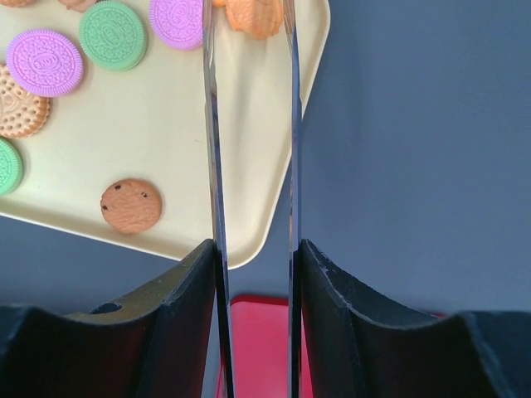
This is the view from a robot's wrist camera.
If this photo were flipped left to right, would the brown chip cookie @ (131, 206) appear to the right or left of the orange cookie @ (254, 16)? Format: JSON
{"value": "right"}
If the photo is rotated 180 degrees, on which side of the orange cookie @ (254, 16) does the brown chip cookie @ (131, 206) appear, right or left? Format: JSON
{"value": "right"}
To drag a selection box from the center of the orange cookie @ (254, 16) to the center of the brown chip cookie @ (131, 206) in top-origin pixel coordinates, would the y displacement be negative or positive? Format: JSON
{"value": "positive"}
